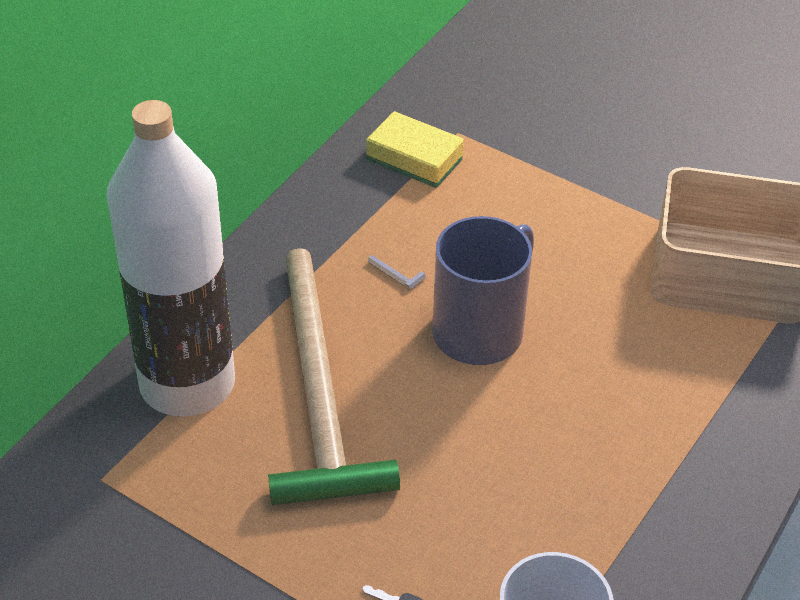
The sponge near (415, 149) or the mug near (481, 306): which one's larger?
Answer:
mug
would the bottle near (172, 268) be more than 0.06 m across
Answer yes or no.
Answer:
yes
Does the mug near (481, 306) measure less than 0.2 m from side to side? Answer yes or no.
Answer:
yes
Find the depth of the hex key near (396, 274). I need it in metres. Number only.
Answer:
1.44
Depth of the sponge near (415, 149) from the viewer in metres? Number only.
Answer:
1.54
